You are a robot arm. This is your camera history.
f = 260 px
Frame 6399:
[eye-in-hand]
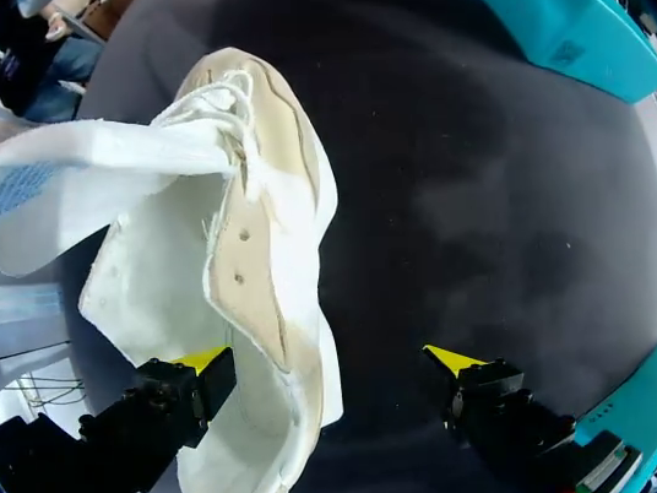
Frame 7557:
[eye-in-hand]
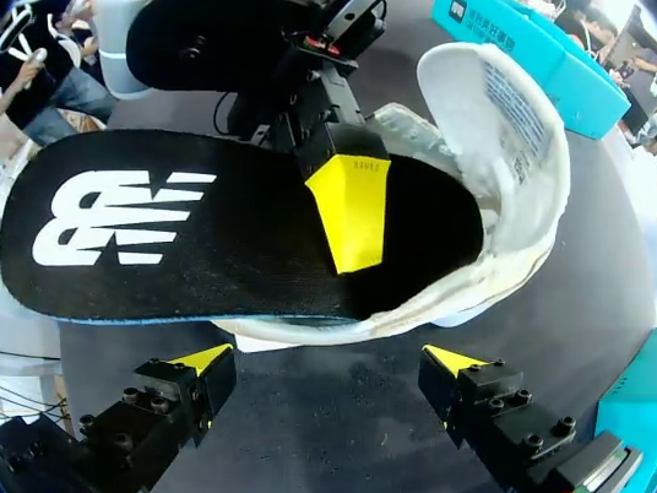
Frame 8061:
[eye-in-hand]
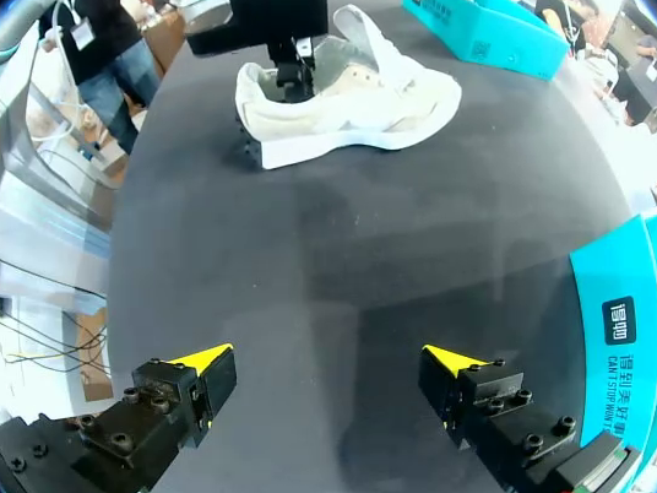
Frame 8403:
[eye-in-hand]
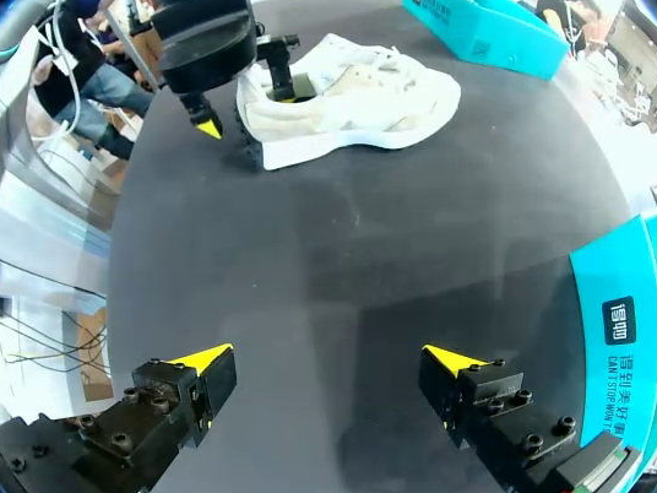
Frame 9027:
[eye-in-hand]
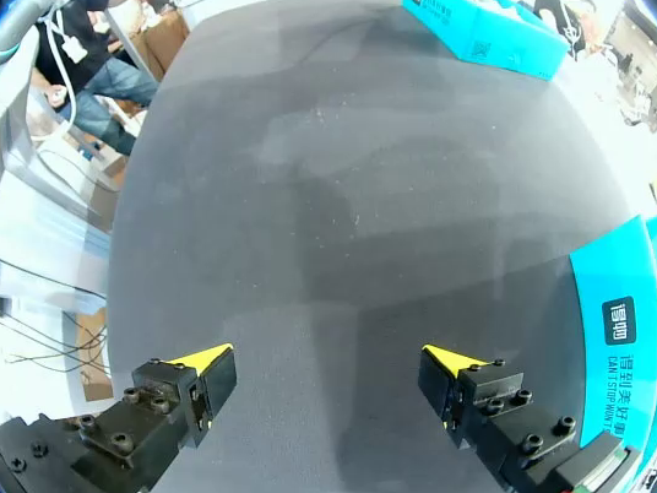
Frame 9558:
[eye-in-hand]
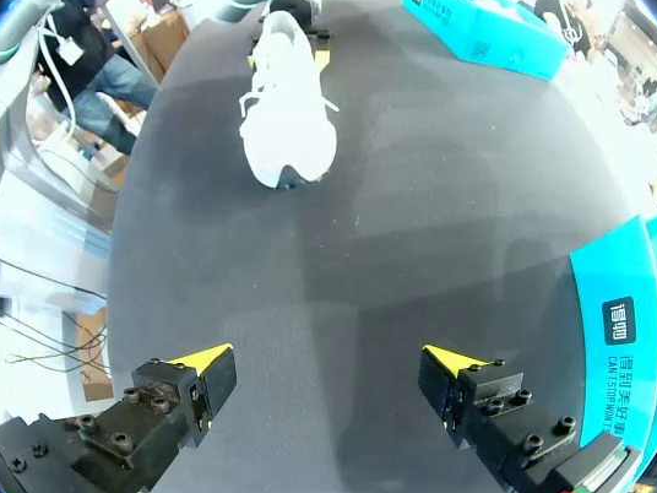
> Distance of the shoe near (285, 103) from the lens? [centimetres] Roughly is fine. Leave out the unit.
22
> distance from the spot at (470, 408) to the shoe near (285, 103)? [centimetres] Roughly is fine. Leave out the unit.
27
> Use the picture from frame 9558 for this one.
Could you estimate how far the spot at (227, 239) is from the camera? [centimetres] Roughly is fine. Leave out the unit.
27
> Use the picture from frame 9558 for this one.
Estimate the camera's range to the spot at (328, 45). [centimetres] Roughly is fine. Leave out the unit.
32
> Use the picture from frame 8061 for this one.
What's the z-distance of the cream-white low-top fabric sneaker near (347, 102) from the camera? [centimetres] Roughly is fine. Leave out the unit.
23
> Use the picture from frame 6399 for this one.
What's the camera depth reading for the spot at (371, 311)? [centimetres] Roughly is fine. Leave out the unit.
17
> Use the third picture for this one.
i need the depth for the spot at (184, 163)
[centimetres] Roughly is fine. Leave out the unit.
32
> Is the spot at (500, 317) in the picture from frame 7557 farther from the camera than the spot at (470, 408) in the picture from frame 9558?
yes
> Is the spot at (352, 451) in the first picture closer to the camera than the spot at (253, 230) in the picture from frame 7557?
no
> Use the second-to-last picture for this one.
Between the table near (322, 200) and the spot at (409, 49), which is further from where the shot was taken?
spot at (409, 49)
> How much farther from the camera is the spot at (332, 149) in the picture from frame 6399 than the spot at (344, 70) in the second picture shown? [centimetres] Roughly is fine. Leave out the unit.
8
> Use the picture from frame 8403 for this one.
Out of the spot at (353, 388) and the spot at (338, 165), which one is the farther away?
spot at (338, 165)
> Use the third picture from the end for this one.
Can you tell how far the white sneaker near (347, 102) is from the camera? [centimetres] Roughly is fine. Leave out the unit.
23
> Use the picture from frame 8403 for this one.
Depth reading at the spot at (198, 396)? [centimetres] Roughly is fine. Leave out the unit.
7
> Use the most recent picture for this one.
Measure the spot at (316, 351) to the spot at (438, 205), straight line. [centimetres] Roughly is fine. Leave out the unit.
20
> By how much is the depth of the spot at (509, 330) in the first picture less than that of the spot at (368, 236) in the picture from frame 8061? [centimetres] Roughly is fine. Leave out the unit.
11
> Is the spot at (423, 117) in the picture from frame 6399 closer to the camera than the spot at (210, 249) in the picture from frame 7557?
no
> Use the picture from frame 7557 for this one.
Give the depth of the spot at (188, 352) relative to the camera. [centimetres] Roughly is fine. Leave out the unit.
17
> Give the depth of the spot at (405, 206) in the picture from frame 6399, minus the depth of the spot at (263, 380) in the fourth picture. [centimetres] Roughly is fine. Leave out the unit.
-5
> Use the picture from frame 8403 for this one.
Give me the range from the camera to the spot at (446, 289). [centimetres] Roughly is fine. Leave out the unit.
24
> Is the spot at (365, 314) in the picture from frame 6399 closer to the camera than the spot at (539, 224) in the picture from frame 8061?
yes
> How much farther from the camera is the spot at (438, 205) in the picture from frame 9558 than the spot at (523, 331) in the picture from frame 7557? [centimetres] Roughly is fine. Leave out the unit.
10
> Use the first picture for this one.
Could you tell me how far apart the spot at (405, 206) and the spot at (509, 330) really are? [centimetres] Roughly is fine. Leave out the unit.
13
